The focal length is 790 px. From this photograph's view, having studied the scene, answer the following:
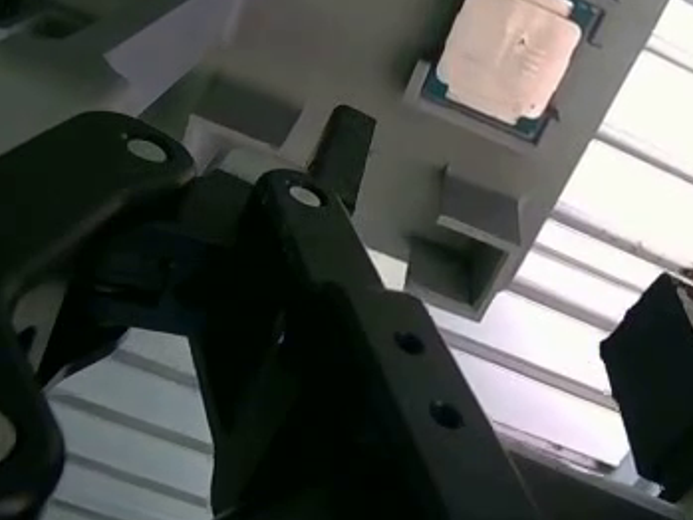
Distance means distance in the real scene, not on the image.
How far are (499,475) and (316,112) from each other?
25.4 cm

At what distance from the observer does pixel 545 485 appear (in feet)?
0.278

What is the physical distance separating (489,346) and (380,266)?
0.066 metres

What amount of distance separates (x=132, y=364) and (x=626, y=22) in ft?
0.902

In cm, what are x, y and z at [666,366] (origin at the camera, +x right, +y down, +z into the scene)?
(5.5, 1.8, 12.9)

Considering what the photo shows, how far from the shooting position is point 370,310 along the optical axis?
0.087 meters

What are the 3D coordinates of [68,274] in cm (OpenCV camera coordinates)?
(-2.9, 0.2, 8.9)

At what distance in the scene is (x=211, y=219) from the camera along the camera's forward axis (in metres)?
0.108

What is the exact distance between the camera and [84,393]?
411 mm

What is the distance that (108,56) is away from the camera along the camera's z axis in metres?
0.187

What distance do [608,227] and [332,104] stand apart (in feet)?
0.414

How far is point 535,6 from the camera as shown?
26.5 cm

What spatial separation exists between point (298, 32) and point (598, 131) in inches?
4.81

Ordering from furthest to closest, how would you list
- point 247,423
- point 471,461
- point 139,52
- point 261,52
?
point 261,52 → point 139,52 → point 247,423 → point 471,461

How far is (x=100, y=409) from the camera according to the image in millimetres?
415

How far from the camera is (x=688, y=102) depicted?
29.2 cm

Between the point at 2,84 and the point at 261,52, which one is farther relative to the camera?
the point at 261,52

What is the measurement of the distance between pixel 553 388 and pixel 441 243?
99 mm

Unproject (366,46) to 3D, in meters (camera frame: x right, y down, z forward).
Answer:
(0.008, -0.080, 0.296)

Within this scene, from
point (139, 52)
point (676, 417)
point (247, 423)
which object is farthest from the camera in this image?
point (139, 52)

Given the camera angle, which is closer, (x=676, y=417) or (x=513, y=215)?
(x=676, y=417)

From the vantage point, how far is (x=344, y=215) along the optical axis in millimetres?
110
